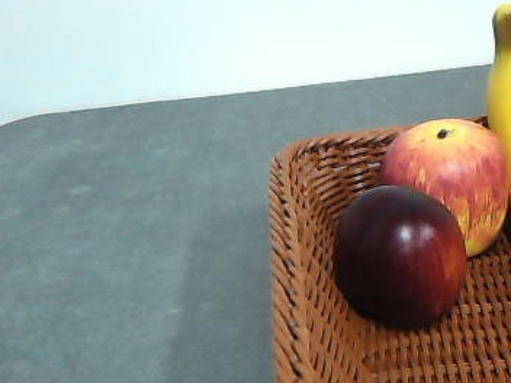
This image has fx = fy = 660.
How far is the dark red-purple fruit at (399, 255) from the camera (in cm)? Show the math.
True size: about 6.5 cm
Endpoints: (383, 323), (416, 190)
Apparent size = sqrt((416 - 383)^2 + (323 - 190)^2) = 137 px
Depth = focal length * true size / apparent size = 660 * 6.5 / 137 = 31.3 cm
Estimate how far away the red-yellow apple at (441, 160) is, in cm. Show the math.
True size: about 6.9 cm
Endpoints: (406, 130), (504, 214)
Apparent size = sqrt((504 - 406)^2 + (214 - 130)^2) = 129 px
Depth = focal length * true size / apparent size = 660 * 6.9 / 129 = 35.3 cm
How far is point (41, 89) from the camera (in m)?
0.675
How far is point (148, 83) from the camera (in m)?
0.682
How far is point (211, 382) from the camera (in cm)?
31.2
